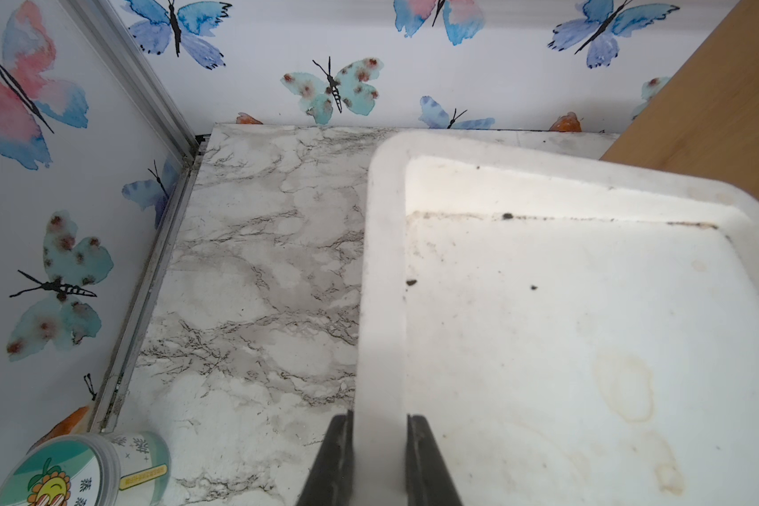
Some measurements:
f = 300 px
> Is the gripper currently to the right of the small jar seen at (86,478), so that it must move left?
yes
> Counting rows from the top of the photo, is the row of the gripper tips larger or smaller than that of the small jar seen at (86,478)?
smaller
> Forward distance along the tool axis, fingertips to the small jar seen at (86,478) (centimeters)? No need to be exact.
~7 cm
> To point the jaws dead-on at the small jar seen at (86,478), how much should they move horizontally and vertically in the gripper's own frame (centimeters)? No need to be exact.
left by 22 cm and down by 16 cm
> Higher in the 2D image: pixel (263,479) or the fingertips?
the fingertips
